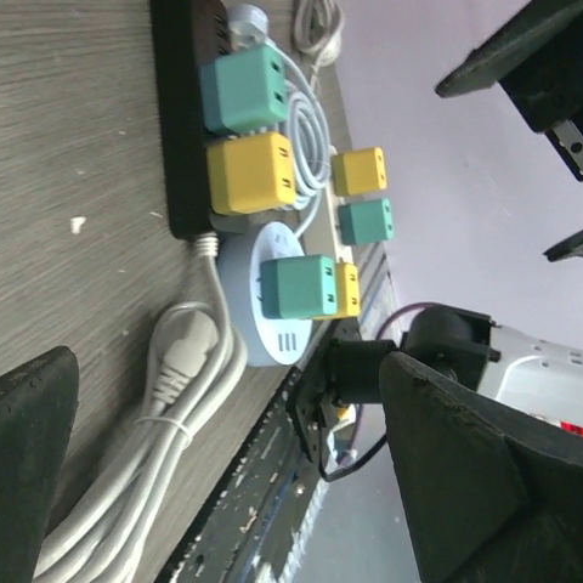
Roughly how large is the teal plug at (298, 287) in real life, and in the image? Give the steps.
Physical size ≈ 5.0 cm
Endpoints: (262, 290), (336, 285)
Size in the image = √((336 − 262)² + (290 − 285)²) = 74 px
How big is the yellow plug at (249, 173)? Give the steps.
Physical size ≈ 4.9 cm
Endpoints: (209, 178), (293, 168)
Size in the image = √((293 − 209)² + (178 − 168)²) = 85 px
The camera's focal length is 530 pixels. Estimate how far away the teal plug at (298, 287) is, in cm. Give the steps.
Distance from the camera = focal length × physical size ÷ size in the image = 530 × 5.0 ÷ 74 = 35.8 cm
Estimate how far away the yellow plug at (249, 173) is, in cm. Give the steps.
Distance from the camera = focal length × physical size ÷ size in the image = 530 × 4.9 ÷ 85 = 30.6 cm
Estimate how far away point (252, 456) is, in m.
0.391
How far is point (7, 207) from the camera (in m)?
0.227
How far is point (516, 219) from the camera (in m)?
0.693
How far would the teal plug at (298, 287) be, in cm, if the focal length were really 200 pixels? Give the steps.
Distance from the camera = focal length × physical size ÷ size in the image = 200 × 5.0 ÷ 74 = 13.5 cm
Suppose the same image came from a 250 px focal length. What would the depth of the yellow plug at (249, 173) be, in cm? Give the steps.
Distance from the camera = focal length × physical size ÷ size in the image = 250 × 4.9 ÷ 85 = 14.4 cm
